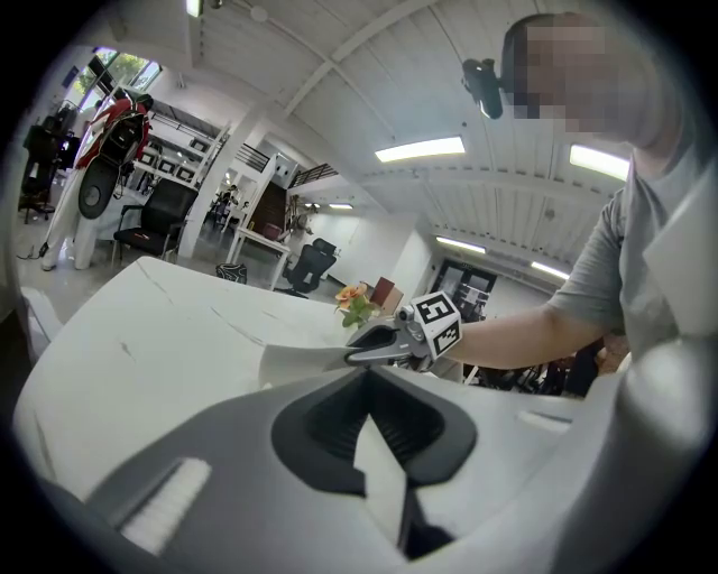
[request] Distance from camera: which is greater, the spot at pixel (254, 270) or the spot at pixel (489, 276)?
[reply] the spot at pixel (489, 276)
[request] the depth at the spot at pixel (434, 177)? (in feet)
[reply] approximately 7.3 feet
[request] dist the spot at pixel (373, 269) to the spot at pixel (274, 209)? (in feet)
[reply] approximately 15.9 feet
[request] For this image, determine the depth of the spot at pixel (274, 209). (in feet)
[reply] approximately 19.3 feet
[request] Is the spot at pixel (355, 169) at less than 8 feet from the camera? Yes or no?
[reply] no
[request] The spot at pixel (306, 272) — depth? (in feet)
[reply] approximately 7.6 feet
